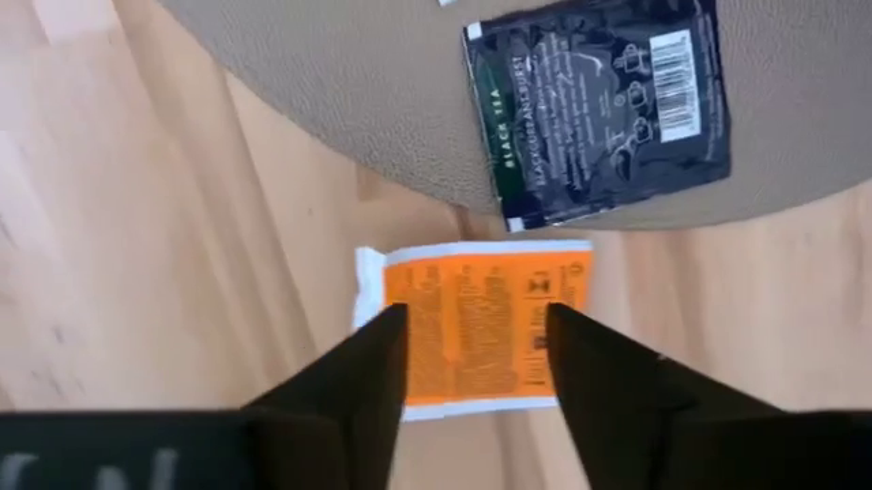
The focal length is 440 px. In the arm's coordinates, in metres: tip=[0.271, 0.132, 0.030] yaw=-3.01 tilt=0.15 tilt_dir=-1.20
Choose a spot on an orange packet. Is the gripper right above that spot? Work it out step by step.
Orange packet: pixel (477, 286)
Going straight down, the gripper lands at: (475, 287)
Error right in the image ≈ 0.001 m
Error up in the image ≈ 0.000 m
Image right, in the arm's axes = (cos(yaw), sin(yaw)) = (cos(-3.01), sin(-3.01)) = (-0.991, -0.131)
Image up, in the arm's axes = (-sin(yaw), cos(yaw)) = (0.131, -0.991)
Move = error right · image right + error up · image up = 0.001 · (-0.991, -0.131) + 0.000 · (0.131, -0.991) = (-0.001, 0.000) m
New position = tip + move = (0.271, 0.132) + (-0.001, 0.000) = (0.270, 0.132) m
Distance to move = √((-0.001)² + 0.000²) = 0.001 m
Lined up (within 0.02 m)? 0.001 < 0.02, so yes
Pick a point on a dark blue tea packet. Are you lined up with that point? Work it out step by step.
Dark blue tea packet: pixel (594, 70)
Going straight down, the gripper lands at: (475, 287)
Error right in the image ≈ 0.036 m
Error up in the image ≈ 0.066 m
Image right, in the arm's axes = (cos(yaw), sin(yaw)) = (cos(-3.01), sin(-3.01)) = (-0.991, -0.131)
Image up, in the arm's axes = (-sin(yaw), cos(yaw)) = (0.131, -0.991)
Move = error right · image right + error up · image up = 0.036 · (-0.991, -0.131) + 0.066 · (0.131, -0.991) = (-0.027, -0.070) m
New position = tip + move = (0.271, 0.132) + (-0.027, -0.070) = (0.244, 0.062) m
Distance to move = √((-0.027)² + (-0.070)²) = 0.075 m
Lined up (within 0.02 m)? 0.075 ≥ 0.02, so no
